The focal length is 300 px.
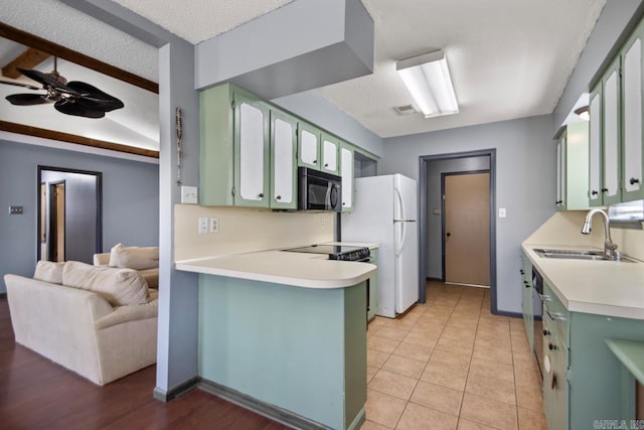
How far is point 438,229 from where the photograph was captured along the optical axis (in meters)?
5.54

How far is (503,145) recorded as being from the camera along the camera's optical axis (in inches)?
146

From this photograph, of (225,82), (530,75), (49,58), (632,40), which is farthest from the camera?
(49,58)

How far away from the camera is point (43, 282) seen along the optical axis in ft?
8.02

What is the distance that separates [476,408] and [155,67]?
10.7 feet

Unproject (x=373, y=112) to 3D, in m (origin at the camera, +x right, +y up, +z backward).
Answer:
(0.59, 1.17, -3.43)

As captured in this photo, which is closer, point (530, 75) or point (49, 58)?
point (530, 75)

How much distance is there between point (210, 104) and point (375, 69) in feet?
4.37

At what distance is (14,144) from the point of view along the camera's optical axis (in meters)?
4.41

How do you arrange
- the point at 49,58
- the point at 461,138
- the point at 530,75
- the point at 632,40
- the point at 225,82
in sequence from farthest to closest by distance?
the point at 461,138
the point at 49,58
the point at 530,75
the point at 225,82
the point at 632,40

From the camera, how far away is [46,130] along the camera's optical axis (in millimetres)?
4316

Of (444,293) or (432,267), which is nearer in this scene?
(444,293)

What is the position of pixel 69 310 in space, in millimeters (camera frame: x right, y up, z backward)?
(-1817, -689, -2172)

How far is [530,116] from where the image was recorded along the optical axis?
11.6 feet

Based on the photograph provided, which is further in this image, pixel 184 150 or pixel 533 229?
pixel 533 229

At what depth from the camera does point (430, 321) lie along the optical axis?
3.43m

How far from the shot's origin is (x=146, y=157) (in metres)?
5.88

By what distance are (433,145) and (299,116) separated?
2.22 metres

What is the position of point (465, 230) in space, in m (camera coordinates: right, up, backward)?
(2.53, -0.27, -5.32)

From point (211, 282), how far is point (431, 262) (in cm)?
454

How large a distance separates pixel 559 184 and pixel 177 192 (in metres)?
3.62

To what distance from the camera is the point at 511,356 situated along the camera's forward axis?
2.55m

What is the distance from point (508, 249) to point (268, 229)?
290cm
